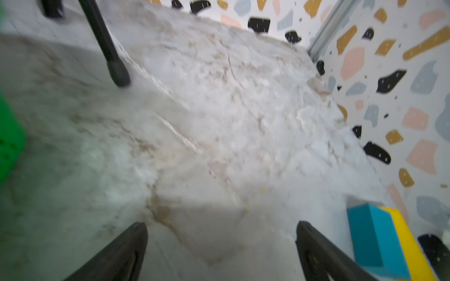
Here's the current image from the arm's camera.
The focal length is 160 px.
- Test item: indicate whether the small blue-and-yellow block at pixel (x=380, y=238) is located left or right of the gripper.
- right
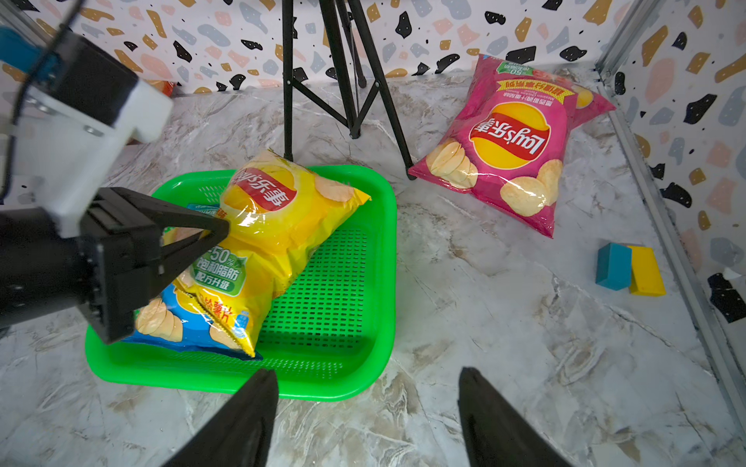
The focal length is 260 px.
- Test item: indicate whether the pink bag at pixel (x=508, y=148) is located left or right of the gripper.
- right
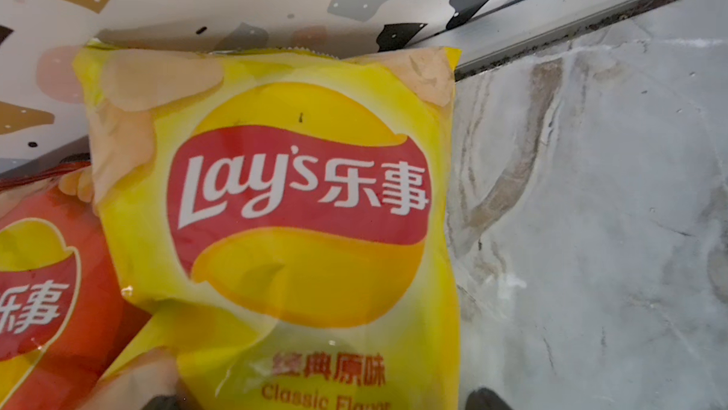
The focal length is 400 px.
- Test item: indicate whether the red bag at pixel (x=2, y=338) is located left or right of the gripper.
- left
